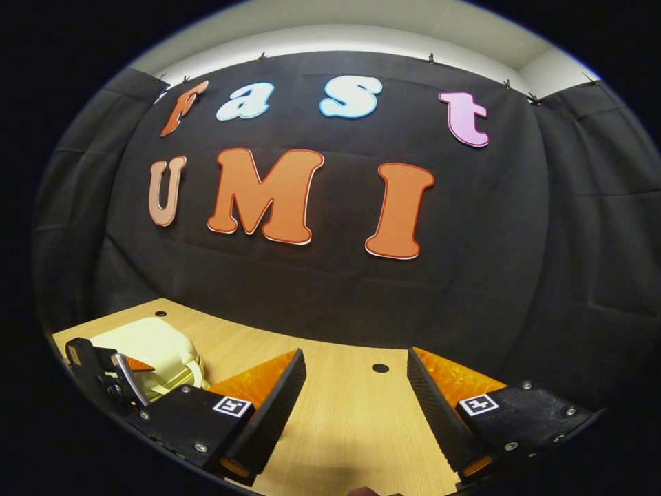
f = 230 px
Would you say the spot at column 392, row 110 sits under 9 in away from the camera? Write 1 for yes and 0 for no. 0
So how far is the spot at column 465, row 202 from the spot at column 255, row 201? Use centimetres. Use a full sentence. distance from the spot at column 465, row 202 to the spot at column 255, row 201 is roughly 56.3 cm
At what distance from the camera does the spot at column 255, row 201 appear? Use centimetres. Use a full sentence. The spot at column 255, row 201 appears at a camera distance of 59.6 cm.
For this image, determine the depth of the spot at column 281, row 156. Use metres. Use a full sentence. In camera coordinates, the spot at column 281, row 156 has a depth of 0.563 m.
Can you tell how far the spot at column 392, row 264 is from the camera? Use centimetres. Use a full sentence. From the viewpoint of this photo, the spot at column 392, row 264 is 57.5 cm away.
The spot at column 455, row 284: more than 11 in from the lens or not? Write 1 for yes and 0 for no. 1
